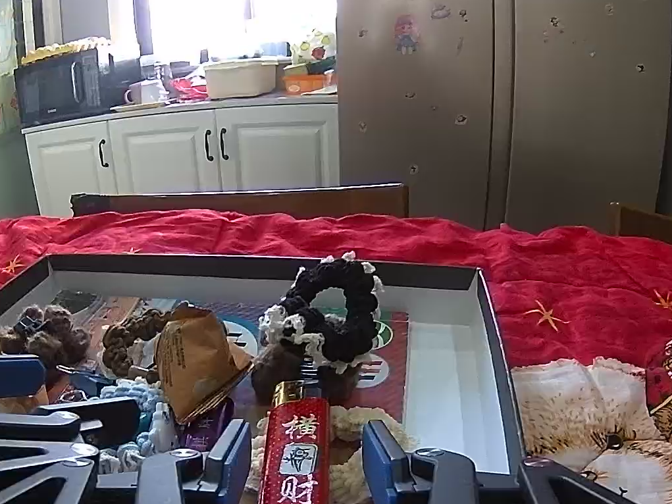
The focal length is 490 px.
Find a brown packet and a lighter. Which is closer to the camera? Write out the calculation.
Brown packet: at (199, 364), depth ≈ 21.4 cm
Lighter: at (295, 478), depth ≈ 16.3 cm
Compare the depths: 16.3 < 21.4
Answer: lighter
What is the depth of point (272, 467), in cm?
16.8
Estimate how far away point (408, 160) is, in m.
1.211
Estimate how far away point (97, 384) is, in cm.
24.4
